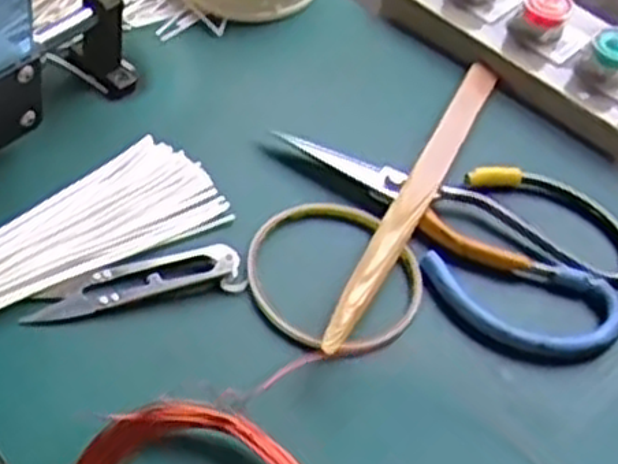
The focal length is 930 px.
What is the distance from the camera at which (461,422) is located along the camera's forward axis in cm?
41.4

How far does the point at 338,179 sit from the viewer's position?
0.49m

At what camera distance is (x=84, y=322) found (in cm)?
41.1

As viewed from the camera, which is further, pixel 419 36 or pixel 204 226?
pixel 419 36

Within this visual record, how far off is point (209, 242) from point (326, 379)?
90mm

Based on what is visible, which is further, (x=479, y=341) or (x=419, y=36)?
(x=419, y=36)

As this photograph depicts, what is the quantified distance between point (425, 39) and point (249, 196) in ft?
0.59

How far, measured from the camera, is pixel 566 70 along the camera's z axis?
557 millimetres

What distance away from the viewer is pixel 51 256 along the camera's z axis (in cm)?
42.3

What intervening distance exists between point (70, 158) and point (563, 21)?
0.956 feet

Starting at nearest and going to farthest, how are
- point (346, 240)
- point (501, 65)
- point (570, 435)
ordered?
point (570, 435) < point (346, 240) < point (501, 65)

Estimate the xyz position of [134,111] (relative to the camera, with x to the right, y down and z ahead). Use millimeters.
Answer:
(-94, -66, 500)

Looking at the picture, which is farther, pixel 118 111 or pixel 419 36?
pixel 419 36

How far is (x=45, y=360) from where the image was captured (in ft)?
1.32

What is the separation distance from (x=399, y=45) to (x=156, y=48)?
153 millimetres

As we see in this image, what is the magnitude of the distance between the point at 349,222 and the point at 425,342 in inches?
2.98

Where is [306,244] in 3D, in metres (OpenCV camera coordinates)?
(-0.002, 0.006, 0.467)

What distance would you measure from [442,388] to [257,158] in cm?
15.6

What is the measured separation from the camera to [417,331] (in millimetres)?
436

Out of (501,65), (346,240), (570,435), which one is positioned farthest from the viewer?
(501,65)

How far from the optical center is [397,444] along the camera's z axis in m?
0.41

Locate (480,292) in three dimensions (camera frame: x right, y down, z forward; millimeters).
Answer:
(79, 28, 459)

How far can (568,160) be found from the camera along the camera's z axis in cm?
53.5
